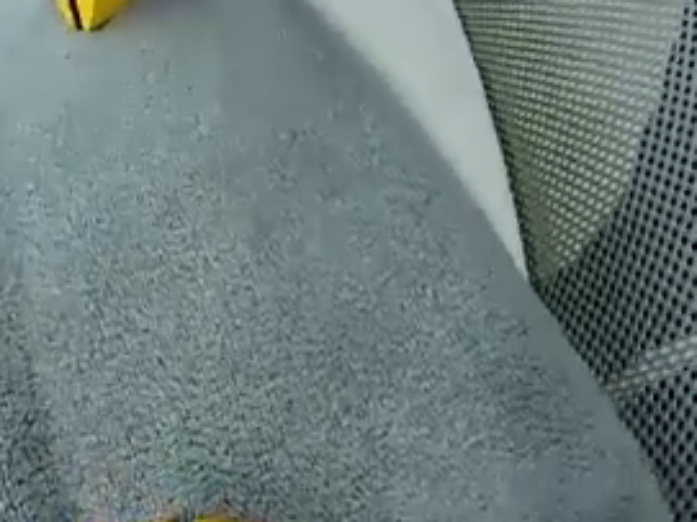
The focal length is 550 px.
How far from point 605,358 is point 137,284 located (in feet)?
0.41

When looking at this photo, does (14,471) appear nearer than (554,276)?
Yes

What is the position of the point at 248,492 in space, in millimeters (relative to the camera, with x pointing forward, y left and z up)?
(112, 20, -52)

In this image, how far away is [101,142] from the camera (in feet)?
0.48

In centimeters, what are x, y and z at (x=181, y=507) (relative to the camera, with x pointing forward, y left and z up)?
(11.0, 3.5, -5.6)

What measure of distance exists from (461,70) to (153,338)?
130 millimetres

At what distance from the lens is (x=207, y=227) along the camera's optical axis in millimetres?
138

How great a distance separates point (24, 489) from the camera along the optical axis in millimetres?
106

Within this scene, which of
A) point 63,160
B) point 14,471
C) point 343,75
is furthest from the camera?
point 343,75

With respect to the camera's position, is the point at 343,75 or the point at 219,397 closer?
the point at 219,397

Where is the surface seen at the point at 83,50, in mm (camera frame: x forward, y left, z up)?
(167, 90, 77)

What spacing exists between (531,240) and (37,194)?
14.7 centimetres

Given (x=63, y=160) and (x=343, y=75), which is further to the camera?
(x=343, y=75)

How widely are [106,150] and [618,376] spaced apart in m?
0.16

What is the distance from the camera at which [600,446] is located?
4.60 inches

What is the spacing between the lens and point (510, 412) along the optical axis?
121mm

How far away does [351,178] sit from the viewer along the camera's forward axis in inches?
5.73

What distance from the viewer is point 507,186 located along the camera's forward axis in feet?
0.52

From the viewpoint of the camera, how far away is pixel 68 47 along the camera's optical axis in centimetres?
16.7

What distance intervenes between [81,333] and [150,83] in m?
0.08

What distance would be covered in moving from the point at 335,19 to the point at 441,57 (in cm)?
4.0

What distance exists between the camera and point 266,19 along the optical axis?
0.574 ft

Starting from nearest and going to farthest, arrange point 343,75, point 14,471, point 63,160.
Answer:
1. point 14,471
2. point 63,160
3. point 343,75
